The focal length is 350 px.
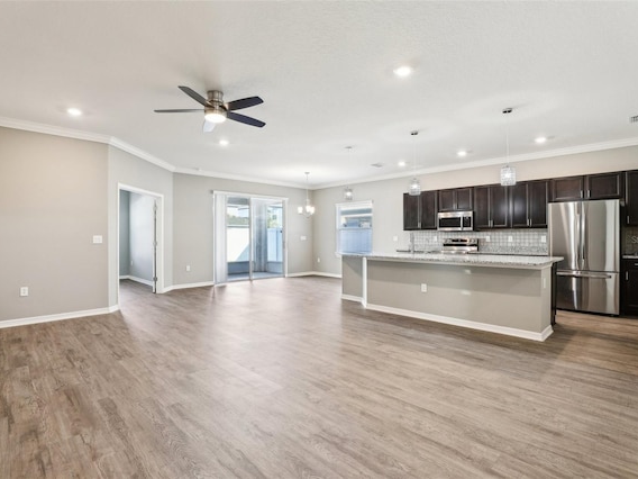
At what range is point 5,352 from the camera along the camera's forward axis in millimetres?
3615

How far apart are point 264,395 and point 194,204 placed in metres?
6.38

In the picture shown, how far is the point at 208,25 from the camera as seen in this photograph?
8.37 ft

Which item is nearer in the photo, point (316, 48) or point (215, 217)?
point (316, 48)

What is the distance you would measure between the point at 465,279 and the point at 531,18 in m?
3.08

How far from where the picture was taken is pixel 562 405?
8.37 ft

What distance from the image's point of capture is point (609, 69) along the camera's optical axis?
3232 millimetres

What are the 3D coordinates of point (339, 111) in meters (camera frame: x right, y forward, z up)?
(0.26, 4.32, 1.59)

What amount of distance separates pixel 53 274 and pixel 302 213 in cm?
654

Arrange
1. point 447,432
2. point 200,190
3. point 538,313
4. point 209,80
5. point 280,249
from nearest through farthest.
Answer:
point 447,432
point 209,80
point 538,313
point 200,190
point 280,249

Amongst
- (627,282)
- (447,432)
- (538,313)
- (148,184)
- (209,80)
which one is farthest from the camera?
(148,184)

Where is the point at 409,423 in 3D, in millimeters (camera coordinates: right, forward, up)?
(596, 2296, -1214)

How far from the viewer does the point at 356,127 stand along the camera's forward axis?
4953 mm

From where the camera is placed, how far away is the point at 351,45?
2816mm

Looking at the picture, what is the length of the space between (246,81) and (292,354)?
2.82m

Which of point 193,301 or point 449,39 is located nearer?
point 449,39

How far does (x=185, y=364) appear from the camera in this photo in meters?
3.32

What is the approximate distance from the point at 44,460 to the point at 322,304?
456 cm

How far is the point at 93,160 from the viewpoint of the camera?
5252 millimetres

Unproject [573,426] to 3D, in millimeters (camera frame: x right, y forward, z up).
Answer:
(1644, 2268, -1210)

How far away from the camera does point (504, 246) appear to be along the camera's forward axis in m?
6.78

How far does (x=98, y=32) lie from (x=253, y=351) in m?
3.15
